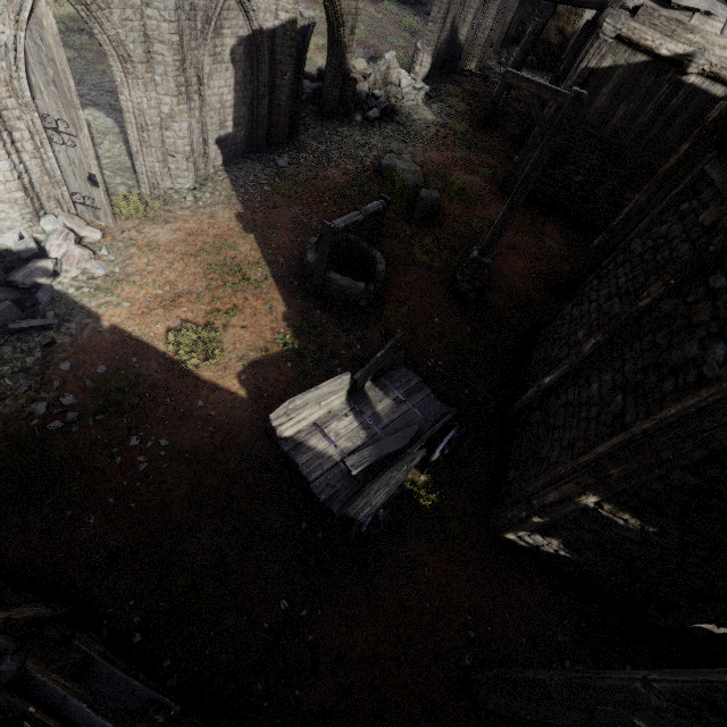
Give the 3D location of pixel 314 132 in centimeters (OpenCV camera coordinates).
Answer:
(-181, -848, 1333)

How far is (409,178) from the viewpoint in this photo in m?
11.6

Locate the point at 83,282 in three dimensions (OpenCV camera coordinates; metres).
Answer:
(-5.81, -1.69, 7.54)

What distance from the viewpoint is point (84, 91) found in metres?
12.0

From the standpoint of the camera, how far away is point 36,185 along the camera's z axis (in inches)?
290

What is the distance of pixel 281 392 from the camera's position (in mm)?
7160

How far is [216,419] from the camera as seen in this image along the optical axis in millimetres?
6547

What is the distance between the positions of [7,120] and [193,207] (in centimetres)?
369

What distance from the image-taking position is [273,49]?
10.3m

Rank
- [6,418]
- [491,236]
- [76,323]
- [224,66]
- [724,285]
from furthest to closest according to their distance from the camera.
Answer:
[224,66]
[491,236]
[76,323]
[6,418]
[724,285]

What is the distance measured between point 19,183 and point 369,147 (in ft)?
34.7

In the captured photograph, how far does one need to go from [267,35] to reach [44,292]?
882 cm

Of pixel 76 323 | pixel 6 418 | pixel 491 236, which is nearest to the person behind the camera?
pixel 6 418

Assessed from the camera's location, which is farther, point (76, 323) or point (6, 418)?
point (76, 323)

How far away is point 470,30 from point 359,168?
56.5 ft

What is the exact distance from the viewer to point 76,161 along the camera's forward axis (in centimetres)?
753

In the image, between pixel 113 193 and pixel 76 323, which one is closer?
pixel 76 323

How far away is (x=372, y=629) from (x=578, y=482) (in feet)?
11.7

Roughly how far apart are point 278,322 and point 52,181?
5308 millimetres

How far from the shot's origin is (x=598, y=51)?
1073 centimetres

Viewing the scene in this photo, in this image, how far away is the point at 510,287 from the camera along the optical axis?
34.9 ft

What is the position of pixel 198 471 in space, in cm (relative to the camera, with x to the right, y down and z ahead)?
(-272, 178, 598)

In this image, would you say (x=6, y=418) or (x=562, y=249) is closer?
(x=6, y=418)
